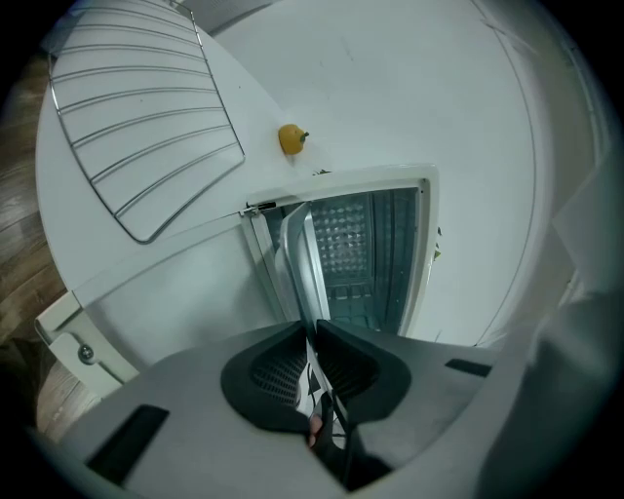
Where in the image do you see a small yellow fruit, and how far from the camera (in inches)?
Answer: column 292, row 137, 15.0 in
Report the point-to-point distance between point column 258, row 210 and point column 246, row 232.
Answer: roughly 1.6 in
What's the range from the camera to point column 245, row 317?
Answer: roughly 7.2 in
